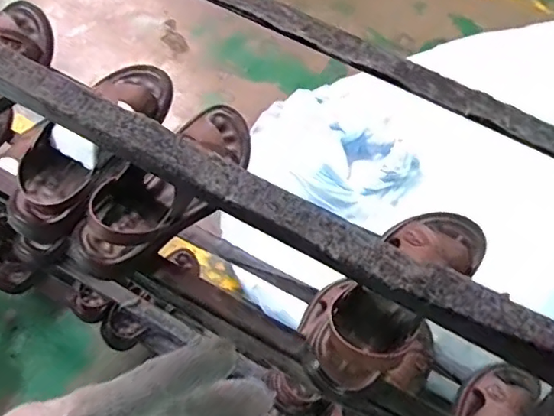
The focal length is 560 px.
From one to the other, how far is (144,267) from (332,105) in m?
0.872

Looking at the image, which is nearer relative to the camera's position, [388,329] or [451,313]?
[451,313]

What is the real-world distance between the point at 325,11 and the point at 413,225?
155.0cm

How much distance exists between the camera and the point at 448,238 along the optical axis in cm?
70.1

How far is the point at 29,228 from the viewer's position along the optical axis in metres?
0.662

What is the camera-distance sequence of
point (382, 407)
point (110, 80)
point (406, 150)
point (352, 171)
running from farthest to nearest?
1. point (352, 171)
2. point (406, 150)
3. point (382, 407)
4. point (110, 80)

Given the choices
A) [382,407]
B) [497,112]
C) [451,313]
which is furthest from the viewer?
[382,407]

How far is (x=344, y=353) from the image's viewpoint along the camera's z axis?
0.647m

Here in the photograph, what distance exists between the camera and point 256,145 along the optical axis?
4.988 feet

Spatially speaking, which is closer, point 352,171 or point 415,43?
point 352,171

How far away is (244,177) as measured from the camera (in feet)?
1.387

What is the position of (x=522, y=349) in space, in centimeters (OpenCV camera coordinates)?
(16.2, 9.4, 39.1)

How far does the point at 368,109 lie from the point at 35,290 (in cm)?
94.0

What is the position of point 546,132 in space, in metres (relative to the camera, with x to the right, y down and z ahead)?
(0.216, -0.061, 0.473)

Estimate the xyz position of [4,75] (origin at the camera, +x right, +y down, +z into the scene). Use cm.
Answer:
(-21.5, -10.5, 42.0)

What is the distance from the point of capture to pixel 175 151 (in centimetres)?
42.1

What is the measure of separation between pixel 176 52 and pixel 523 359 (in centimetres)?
163.4

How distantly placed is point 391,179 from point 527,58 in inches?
21.98

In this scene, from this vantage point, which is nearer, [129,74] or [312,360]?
[312,360]

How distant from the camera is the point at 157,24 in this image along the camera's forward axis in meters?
1.863

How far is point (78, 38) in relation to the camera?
1.712 m

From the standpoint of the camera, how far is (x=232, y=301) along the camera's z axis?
2.312ft

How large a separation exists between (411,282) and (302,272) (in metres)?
0.907
